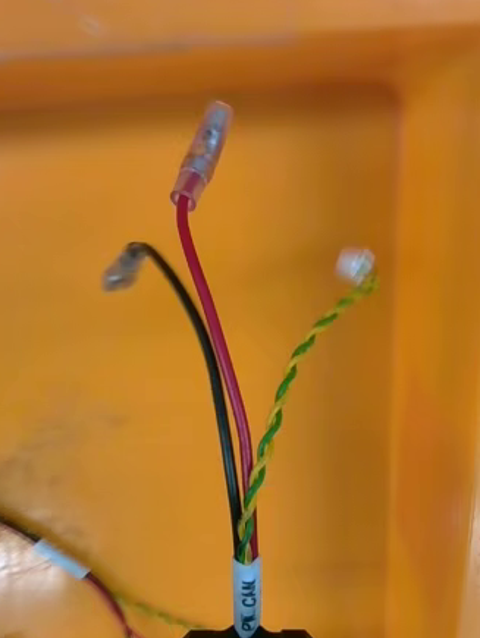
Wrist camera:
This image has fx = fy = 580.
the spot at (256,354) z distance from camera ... 209 mm
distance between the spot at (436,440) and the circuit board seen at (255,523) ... not in the image
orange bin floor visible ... yes
